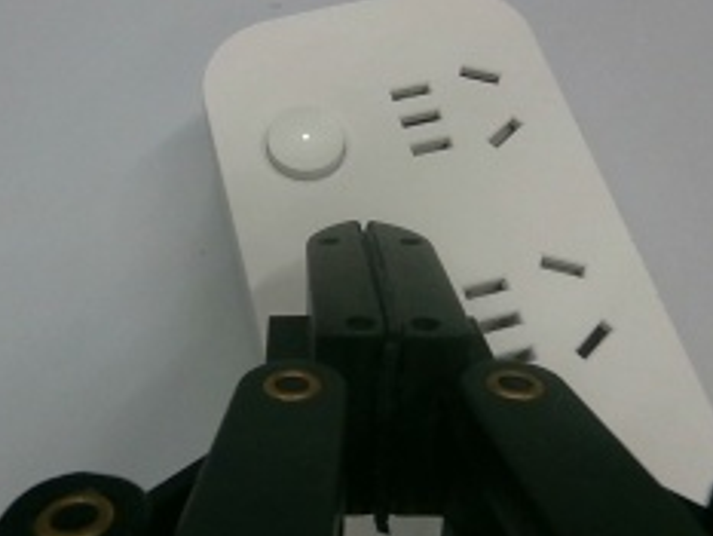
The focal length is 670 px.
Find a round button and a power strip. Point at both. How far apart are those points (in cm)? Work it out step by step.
Round button: at (307, 136), depth ≈ 12.5 cm
Power strip: at (393, 120), depth ≈ 12.8 cm
Difference across the image ≈ 1.7 cm
Depth difference = 12.8 − 12.5 = 0.3 cm
Distance = √(difference across the image² + depth difference²) = √(1.7² + 0.3²) = 1.7 cm
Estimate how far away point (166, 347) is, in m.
0.142
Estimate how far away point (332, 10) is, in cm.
13.8
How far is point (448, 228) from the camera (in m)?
0.120
